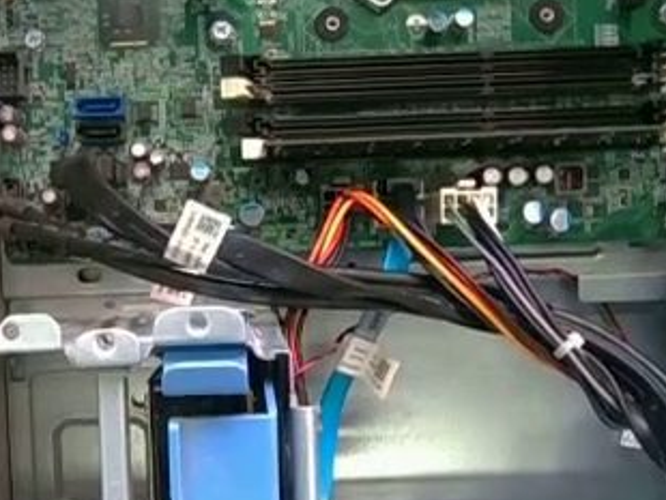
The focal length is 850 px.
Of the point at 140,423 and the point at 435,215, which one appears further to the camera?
the point at 435,215

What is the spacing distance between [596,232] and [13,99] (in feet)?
0.689

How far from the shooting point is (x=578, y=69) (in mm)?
308

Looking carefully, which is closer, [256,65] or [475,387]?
[256,65]

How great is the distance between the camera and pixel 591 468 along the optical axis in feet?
1.088

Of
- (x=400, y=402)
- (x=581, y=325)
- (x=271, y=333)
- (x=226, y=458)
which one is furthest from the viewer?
(x=400, y=402)

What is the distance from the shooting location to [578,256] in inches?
12.71

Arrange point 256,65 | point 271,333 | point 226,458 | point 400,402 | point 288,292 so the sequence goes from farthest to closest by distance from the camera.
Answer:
point 400,402 → point 256,65 → point 288,292 → point 271,333 → point 226,458

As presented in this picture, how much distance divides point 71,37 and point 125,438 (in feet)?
0.600

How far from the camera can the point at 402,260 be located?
0.269m

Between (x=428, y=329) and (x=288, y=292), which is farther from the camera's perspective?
(x=428, y=329)

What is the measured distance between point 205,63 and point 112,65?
33mm

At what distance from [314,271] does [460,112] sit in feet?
0.319

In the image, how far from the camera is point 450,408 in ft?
1.071

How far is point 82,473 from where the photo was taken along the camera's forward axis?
308 mm

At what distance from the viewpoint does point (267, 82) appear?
29.1 centimetres

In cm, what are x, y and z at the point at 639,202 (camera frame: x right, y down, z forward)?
(10.7, -1.6, 31.7)

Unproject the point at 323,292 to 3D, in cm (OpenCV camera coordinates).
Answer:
(-0.3, 1.2, 23.8)

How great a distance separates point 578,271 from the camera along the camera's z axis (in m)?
0.322

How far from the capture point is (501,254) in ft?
0.865

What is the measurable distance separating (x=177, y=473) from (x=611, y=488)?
0.737ft

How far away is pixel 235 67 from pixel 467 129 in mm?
81

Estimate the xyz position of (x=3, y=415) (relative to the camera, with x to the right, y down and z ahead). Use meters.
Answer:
(-0.121, 0.061, 0.296)
